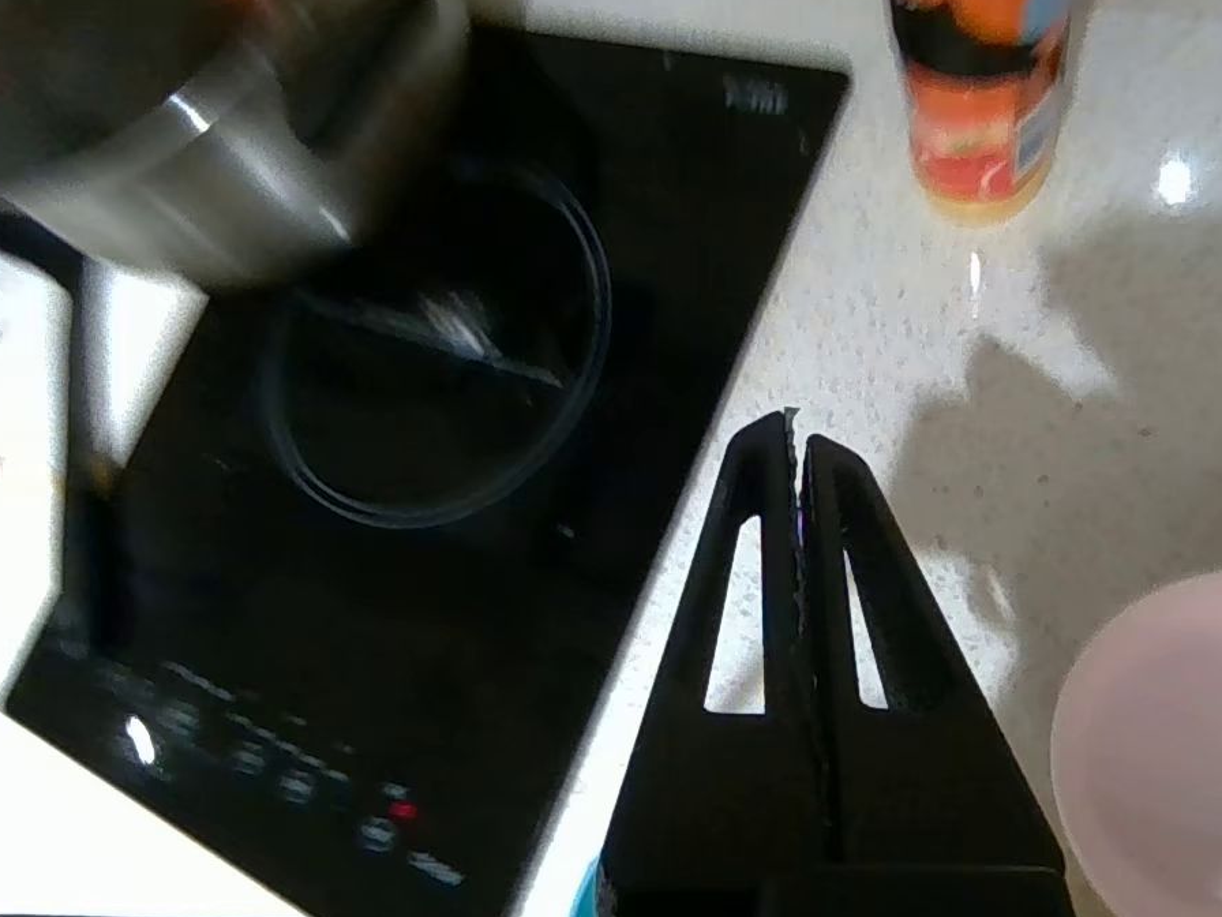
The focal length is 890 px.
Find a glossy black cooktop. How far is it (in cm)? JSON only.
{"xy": [394, 497], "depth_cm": 40.1}
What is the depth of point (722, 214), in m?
0.391
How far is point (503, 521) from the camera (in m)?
0.385
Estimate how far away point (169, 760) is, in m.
0.396
